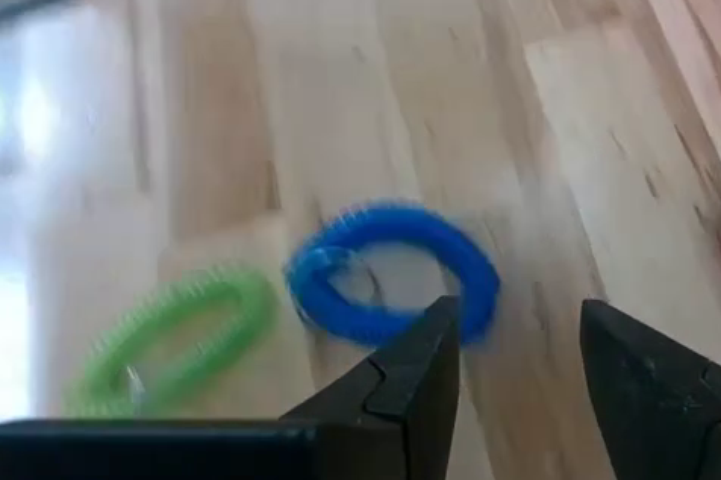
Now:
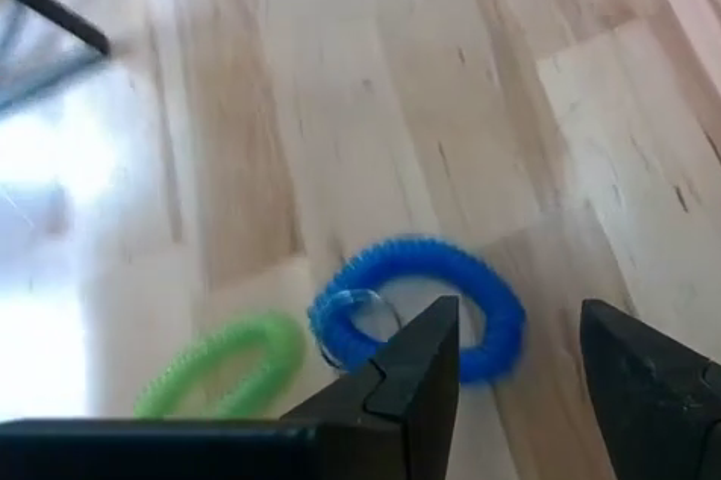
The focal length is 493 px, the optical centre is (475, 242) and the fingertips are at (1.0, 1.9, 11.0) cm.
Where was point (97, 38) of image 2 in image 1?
out of view
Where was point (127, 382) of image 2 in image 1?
[80, 334]
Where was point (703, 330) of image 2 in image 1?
[663, 309]
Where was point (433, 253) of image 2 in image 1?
[415, 221]
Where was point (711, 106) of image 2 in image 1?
[683, 105]
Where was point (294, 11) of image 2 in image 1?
out of view
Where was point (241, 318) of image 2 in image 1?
[211, 273]
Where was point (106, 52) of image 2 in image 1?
out of view
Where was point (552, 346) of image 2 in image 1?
[524, 314]
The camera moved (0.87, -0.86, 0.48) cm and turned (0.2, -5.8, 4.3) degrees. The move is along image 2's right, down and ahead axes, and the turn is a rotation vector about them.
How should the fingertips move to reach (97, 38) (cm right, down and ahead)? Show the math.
Match in image 1: out of view, so can't triangulate
Estimated depth ≈ 19.5 cm
Right of the camera ≈ -15.2 cm
Down from the camera ≈ -8.2 cm
From the fingertips = (right, down, depth) - fingertips = (-15.2, -8.2, 19.5) - (1.0, 1.9, 11.0) = (-16.2, -10.1, 8.5) cm
Between the fingers? no
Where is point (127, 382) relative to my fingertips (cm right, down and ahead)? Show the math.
Match in image 1: (80, 334)
Lens distortion: small
Without the rotation = (80, 334) rotated by (-0.2, 5.8, -4.3) degrees = (163, 355)
Parallax in x = 163 - 127 = 36 px
Pixels from centre = 163 - 475 = -312 px
Depth = (focal length · move right - pixels from centre · move ahead) / parallax = (493 · 0.87 - (-312) · 0.48) / 36 = (428.91 - (-149.76)) / 36 = 578.67 / 36 = 16.1 cm
Right of the camera = (x - centre x) · depth / focal length = (127 - 475) · 16.1 / 493 = -11.4 cm
Down from the camera = (y - centre y) · depth / focal length = (382 - 242) · 16.1 / 493 = 4.6 cm
From the fingertips = (right, down, depth) - fingertips = (-11.4, 4.6, 16.1) - (1.0, 1.9, 11.0) = (-12.4, 2.7, 5.1) cm
Between the fingers? no
